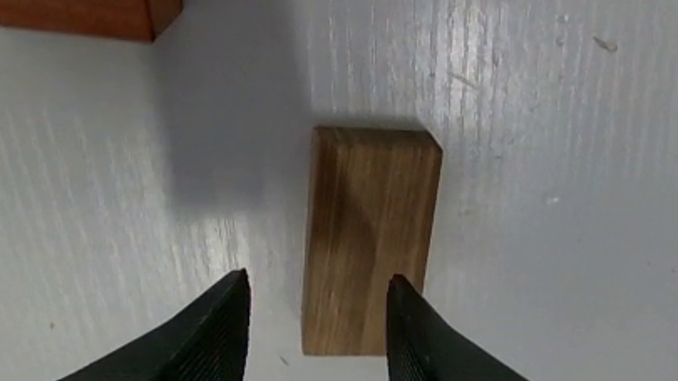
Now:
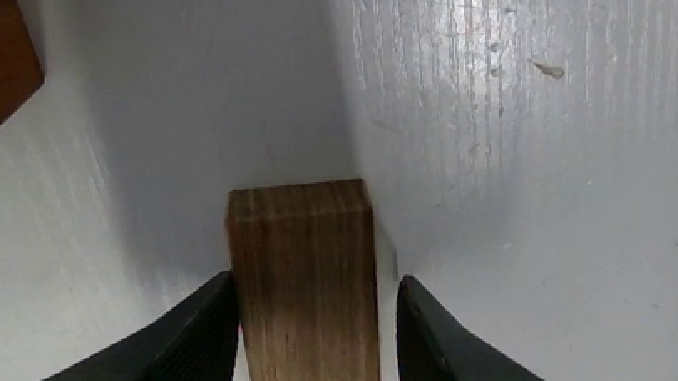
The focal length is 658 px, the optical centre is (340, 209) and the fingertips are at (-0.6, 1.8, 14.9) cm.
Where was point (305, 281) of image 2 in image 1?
[374, 208]
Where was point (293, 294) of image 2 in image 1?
[362, 219]
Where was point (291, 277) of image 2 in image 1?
[363, 203]
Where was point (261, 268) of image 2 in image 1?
[339, 190]
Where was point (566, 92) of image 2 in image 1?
[617, 65]
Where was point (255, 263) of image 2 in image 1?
[335, 184]
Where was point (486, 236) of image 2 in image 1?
[537, 189]
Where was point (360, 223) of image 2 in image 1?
[431, 161]
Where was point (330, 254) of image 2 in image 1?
[400, 187]
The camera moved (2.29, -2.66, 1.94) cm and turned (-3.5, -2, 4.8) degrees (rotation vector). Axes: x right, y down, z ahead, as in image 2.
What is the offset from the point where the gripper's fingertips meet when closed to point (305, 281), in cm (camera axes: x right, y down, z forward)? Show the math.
In image 1: (374, 208)
Lens distortion: small
Without the rotation = (374, 208) rotated by (3.5, 2, -4.8) degrees = (395, 164)
Disparity in y = 164 - 281 = -117 px
Pixels from centre = 164 - 209 = -45 px
Depth = (focal length · move down - pixels from centre · move ahead) / disparity = (658 · (-2.66) - (-45) · 1.94) / (-117) = (-1750.28 - (-87.3)) / (-117) = -1662.98 / (-117) = 14.2 cm
Right of the camera = (x - centre x) · depth / focal length = (305 - 340) · 14.2 / 658 = -0.8 cm
Down from the camera = (y - centre y) · depth / focal length = (281 - 209) · 14.2 / 658 = 1.6 cm
From the fingertips = (right, down, depth) - fingertips = (-0.8, 1.6, 14.2) - (-0.6, 1.8, 14.9) = (-0.2, -0.2, -0.7) cm
Is that point where the fingertips would close? yes
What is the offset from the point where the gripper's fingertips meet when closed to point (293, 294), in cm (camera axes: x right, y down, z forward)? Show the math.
In image 1: (362, 219)
Lens distortion: small
Without the rotation = (362, 219) rotated by (3.5, 2, -4.8) degrees = (384, 176)
Disparity in y = 176 - 294 = -118 px
Pixels from centre = 176 - 209 = -33 px
Depth = (focal length · move down - pixels from centre · move ahead) / disparity = (658 · (-2.66) - (-33) · 1.94) / (-118) = (-1750.28 - (-64.02)) / (-118) = -1686.26 / (-118) = 14.3 cm
Right of the camera = (x - centre x) · depth / focal length = (293 - 340) · 14.3 / 658 = -1.0 cm
Down from the camera = (y - centre y) · depth / focal length = (294 - 209) · 14.3 / 658 = 1.8 cm
From the fingertips = (right, down, depth) - fingertips = (-1.0, 1.8, 14.3) - (-0.6, 1.8, 14.9) = (-0.4, 0.0, -0.6) cm
Is that point where the fingertips would close? yes
